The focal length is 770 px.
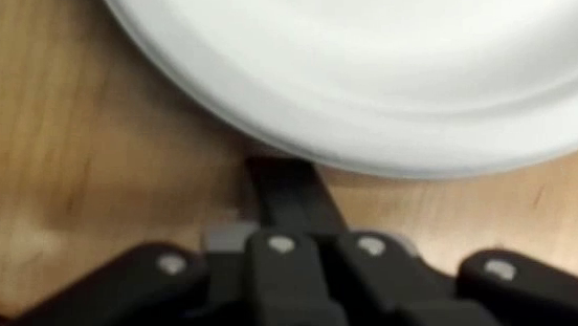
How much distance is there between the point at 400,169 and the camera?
0.160 meters

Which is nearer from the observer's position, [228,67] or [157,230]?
[228,67]

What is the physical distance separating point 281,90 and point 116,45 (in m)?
0.040

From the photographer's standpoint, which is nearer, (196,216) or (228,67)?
(228,67)

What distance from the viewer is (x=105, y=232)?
0.570ft

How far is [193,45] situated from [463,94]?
5.8 cm

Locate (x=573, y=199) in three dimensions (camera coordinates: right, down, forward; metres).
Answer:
(0.065, 0.008, 0.195)

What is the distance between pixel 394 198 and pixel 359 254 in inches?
2.28

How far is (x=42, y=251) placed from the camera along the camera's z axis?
171 millimetres

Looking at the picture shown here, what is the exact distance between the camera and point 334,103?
159mm

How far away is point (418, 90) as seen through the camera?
0.552 feet

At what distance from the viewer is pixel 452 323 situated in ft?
0.347

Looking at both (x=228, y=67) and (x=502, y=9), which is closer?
(x=228, y=67)

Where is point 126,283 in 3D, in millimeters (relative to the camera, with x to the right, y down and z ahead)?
(-24, 18, 112)

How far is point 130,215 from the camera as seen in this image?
17.4 centimetres

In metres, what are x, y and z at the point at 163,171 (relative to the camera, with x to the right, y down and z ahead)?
(-0.029, 0.002, 0.174)

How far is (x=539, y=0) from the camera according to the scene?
0.575ft

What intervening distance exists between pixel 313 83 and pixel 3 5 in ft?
0.229

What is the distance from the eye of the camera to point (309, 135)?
15.6 centimetres

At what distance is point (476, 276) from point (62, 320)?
6.4cm

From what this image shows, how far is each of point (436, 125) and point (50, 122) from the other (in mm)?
82
